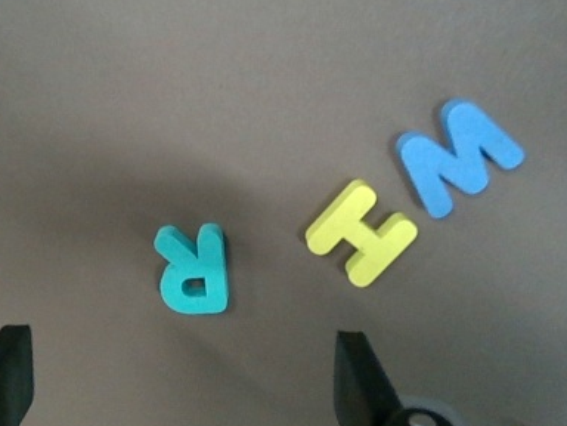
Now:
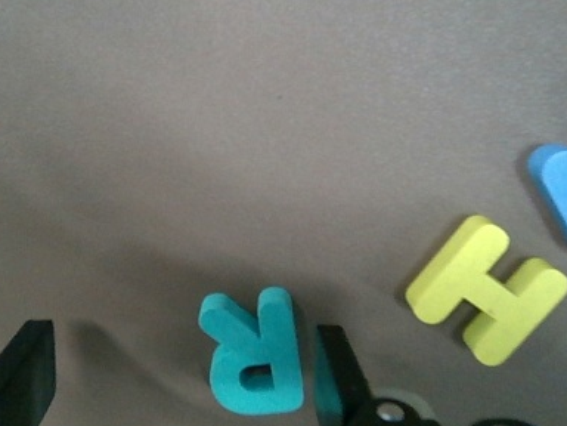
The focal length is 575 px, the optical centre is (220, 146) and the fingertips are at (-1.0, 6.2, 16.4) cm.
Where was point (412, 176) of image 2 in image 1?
[313, 148]
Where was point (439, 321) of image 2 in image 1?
[325, 253]
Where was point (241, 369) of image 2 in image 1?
[183, 281]
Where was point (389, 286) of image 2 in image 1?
[292, 227]
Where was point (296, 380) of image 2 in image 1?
[222, 290]
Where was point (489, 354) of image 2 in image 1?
[360, 278]
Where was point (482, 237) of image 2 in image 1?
[357, 194]
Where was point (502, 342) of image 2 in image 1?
[369, 270]
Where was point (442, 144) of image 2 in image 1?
[335, 126]
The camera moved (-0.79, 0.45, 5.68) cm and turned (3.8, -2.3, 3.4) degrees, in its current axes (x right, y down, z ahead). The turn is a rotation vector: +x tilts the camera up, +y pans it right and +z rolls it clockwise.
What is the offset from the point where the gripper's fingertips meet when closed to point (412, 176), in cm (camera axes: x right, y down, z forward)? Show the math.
Match in image 1: (313, 148)
Lens distortion: small
With the camera's turn undone = (313, 148) rotated by (-3.8, 2.3, -3.4) degrees = (338, 180)
Parallax in x = 338 − 412 = -74 px
Pixels from centre = 338 − 220 = 118 px
Depth = (focal length × move right − pixels from centre × move ahead) / parallax = (575 × (-0.79) − 118 × 5.68) / (-74) = (-454.25 − 670.24) / (-74) = -1124.49 / (-74) = 15.2 cm
Right of the camera = (x − centre x) × depth / focal length = (412 − 220) × 15.2 / 575 = 5.1 cm
Down from the camera = (y − centre y) × depth / focal length = (176 − 146) × 15.2 / 575 = 0.8 cm
From the fingertips = (right, down, depth) − fingertips = (5.1, 0.8, 15.2) − (-1.0, 6.2, 16.4) = (6.1, -5.4, -1.2) cm
Is that point where the fingertips would close? no
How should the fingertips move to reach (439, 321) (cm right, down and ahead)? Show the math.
Match in image 1: (325, 253)
Lens distortion: small
With the camera's turn undone = (325, 253) rotated by (-3.8, 2.3, -3.4) degrees = (358, 287)
Parallax in x = 358 − 439 = -81 px
Pixels from centre = 358 − 220 = 138 px
Depth = (focal length × move right − pixels from centre × move ahead) / parallax = (575 × (-0.79) − 138 × 5.68) / (-81) = (-454.25 − 783.84) / (-81) = -1238.09 / (-81) = 15.3 cm
Right of the camera = (x − centre x) × depth / focal length = (439 − 220) × 15.3 / 575 = 5.8 cm
Down from the camera = (y − centre y) × depth / focal length = (321 − 146) × 15.3 / 575 = 4.7 cm
From the fingertips = (right, down, depth) − fingertips = (5.8, 4.7, 15.3) − (-1.0, 6.2, 16.4) = (6.8, -1.5, -1.1) cm
Is that point where the fingertips would close? no
